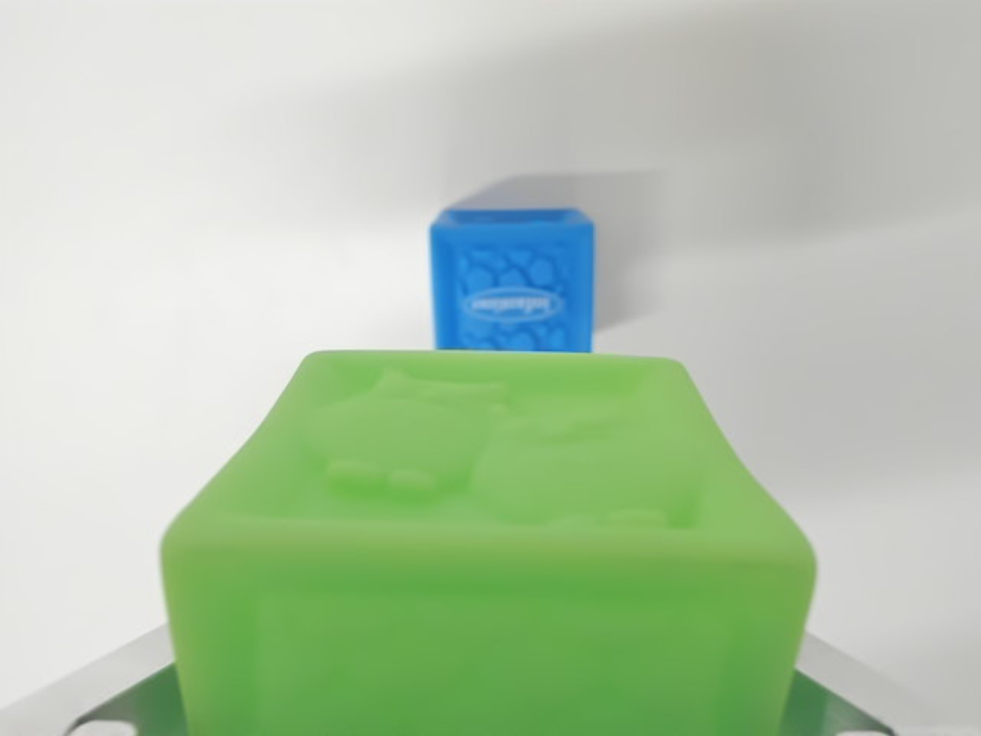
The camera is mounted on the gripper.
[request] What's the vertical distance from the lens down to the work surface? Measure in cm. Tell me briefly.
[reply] It's 30.5 centimeters up.
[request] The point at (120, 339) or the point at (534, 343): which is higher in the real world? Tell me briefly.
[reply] The point at (534, 343) is higher.
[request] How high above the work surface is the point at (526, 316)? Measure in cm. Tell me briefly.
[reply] It's 4.9 centimeters up.
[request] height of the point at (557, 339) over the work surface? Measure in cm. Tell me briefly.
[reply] It's 4.9 centimeters up.
